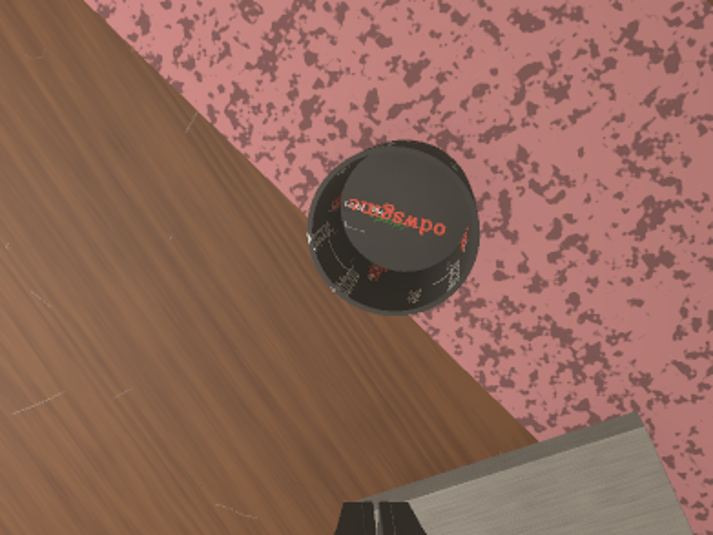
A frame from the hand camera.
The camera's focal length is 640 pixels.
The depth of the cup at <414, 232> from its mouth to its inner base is 6.9 cm.
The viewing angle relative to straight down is 17°.
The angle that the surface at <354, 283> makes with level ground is 89°.
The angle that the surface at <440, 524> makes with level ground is 0°.
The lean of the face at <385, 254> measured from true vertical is 89°.
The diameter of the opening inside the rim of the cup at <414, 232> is 7.7 cm.
